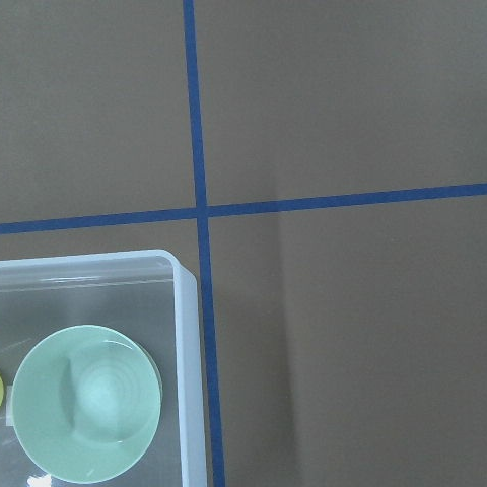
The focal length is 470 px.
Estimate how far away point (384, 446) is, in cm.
39.4
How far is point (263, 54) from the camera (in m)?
0.43
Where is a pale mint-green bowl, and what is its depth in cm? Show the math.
Location: (86, 396)
Edge pixels: (12, 396), (159, 412)
Span in pixels = √((159 - 12)² + (412 - 396)²) = 148 px
Real span ≈ 11.8 cm
Depth = focal length · real span / span in pixels = 470 · 11.8 / 148 = 37.5 cm
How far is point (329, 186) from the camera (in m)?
0.42
